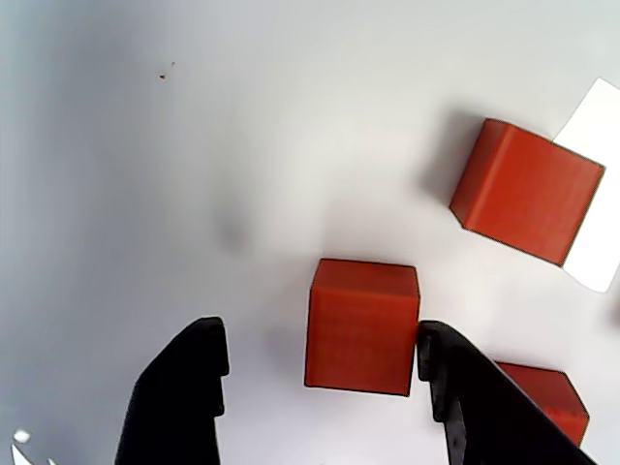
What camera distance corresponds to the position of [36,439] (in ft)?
0.420

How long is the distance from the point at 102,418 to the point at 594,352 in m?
0.132

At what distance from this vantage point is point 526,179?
9.3cm

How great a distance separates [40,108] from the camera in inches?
4.39

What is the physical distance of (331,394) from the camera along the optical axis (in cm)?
11.9

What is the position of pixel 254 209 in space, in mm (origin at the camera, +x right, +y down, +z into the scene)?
(-20, -4, 113)

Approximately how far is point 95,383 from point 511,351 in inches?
4.21

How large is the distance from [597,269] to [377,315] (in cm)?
5.5

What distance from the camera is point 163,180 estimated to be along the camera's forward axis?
0.113 m

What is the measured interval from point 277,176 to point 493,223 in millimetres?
46

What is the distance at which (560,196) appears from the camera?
0.302ft

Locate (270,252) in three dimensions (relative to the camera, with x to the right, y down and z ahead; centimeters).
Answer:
(-1.7, 0.5, 11.4)

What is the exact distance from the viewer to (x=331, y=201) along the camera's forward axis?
0.112 m

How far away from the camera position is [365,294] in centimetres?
9.9

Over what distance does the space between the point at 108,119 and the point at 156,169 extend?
0.018 meters

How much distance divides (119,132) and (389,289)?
0.071 metres

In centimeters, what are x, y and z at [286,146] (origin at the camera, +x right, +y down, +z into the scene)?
(-1.3, -1.7, 11.1)

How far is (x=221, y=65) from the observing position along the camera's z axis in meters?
0.108
